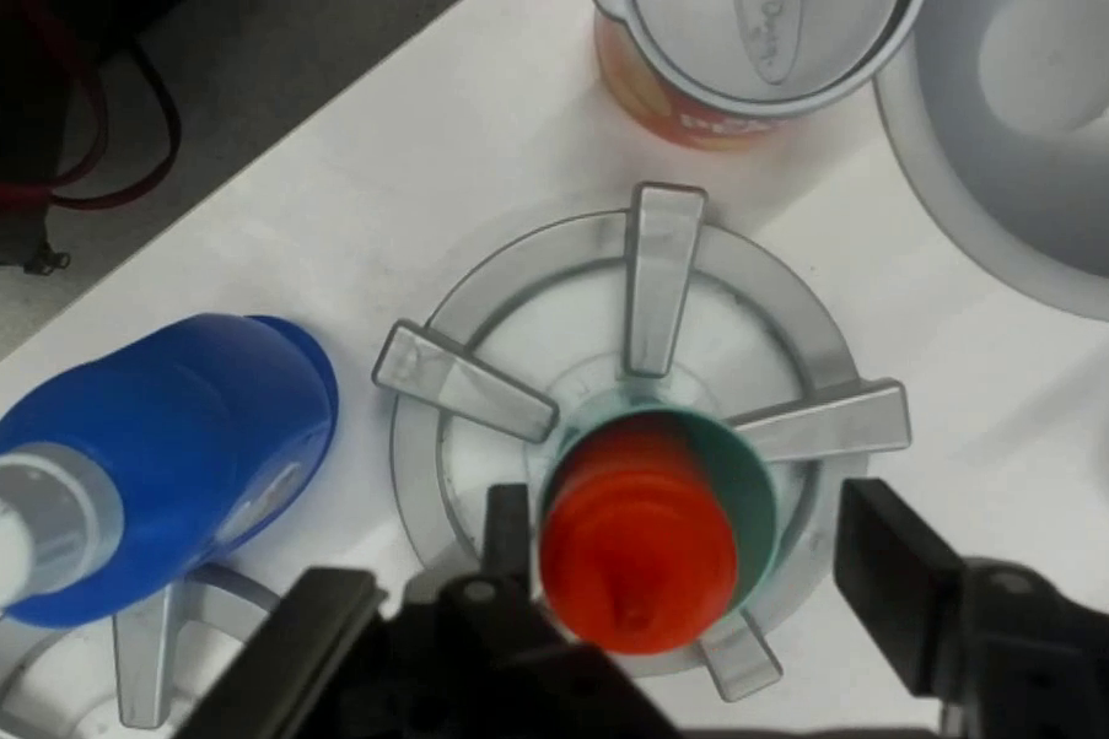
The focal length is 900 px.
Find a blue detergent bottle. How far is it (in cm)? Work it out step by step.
Pixel: (156, 452)
Edge pixels: (70, 370), (181, 576)
Apparent size = √((181 - 70)² + (576 - 370)²) = 234 px
Real size ≈ 4.4 cm
Distance from the camera = focal length · real size / apparent size = 900 · 4.4 / 234 = 16.9 cm
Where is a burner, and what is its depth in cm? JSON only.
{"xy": [630, 311], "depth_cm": 22.8}
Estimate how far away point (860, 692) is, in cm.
26.5
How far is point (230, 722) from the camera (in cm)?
9.0
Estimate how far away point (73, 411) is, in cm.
16.2
